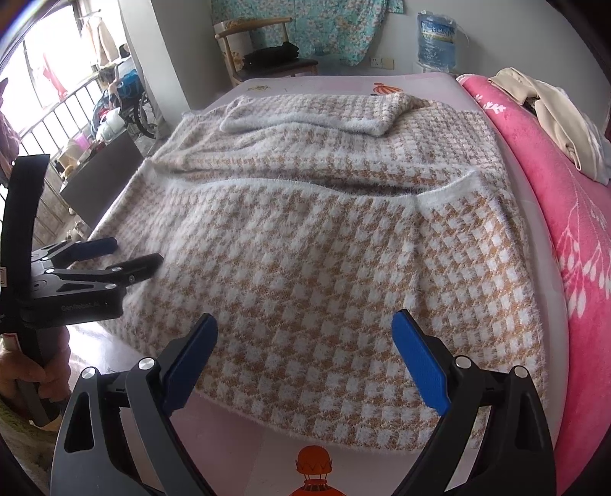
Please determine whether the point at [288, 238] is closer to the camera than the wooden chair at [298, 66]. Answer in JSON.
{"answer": true}
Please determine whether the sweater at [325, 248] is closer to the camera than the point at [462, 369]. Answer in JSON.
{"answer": false}
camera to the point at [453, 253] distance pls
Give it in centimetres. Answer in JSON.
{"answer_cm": 13.6}
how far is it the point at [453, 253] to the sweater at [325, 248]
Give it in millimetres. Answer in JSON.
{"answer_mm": 89}
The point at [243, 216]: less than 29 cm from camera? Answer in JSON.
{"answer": true}
